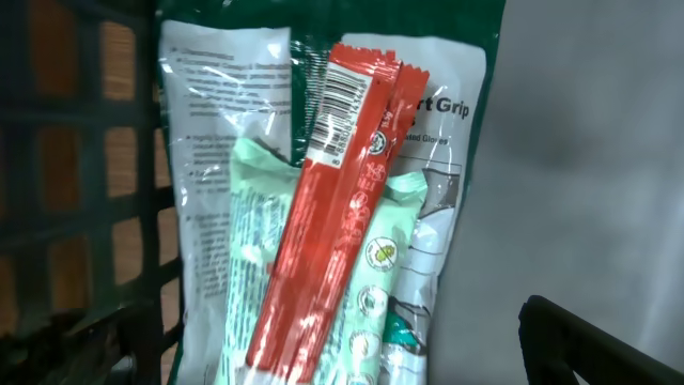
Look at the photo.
[request] What's the along-axis gap between the gripper tips and the red packet seen at <332, 203>?
[reply] 1.4in.
[request] What translation, sideways and vertical only, points the jaws at the red packet seen at <332, 203>?
[reply] 0.1in to the left, 0.6in up.
